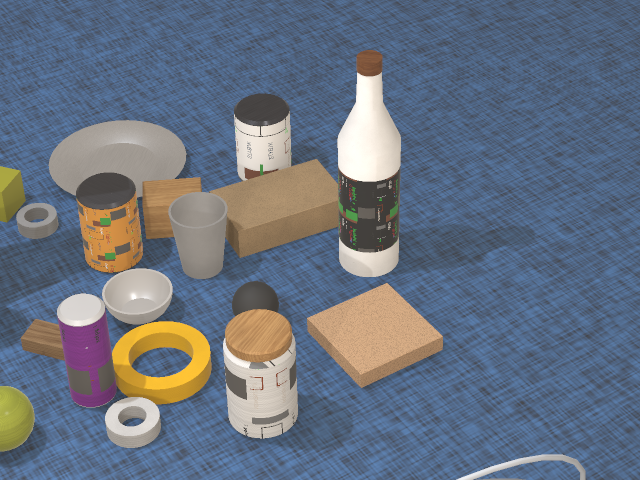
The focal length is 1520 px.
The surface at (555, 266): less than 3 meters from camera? yes
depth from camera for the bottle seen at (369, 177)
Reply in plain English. Judging by eye, the bottle seen at (369, 177) is 1.81 meters from the camera.
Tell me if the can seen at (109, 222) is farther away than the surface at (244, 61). no
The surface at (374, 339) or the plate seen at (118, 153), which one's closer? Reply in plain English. Between the plate seen at (118, 153) and the surface at (374, 339), the one that comes first in depth is the surface at (374, 339).
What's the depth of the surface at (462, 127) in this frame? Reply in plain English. From the viewpoint of this photo, the surface at (462, 127) is 2.16 meters away.
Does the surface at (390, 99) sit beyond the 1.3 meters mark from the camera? yes
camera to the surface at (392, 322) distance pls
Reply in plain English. The distance between the lens and the surface at (392, 322) is 1.81 meters.
